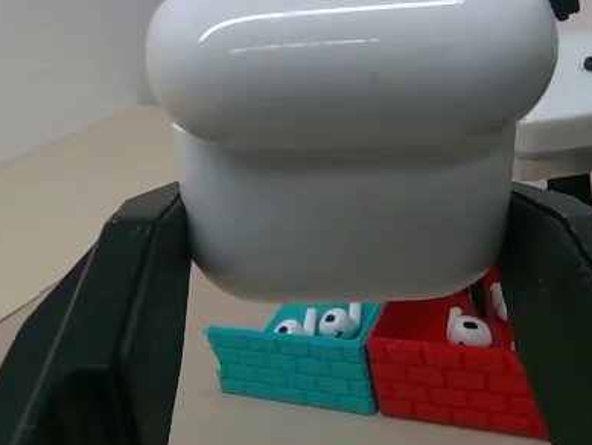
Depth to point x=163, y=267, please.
7.9 cm
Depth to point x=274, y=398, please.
25.9 cm
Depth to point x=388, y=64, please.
6.9 cm
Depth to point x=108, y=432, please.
6.4 cm
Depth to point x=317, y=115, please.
7.2 cm
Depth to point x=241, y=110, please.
7.1 cm
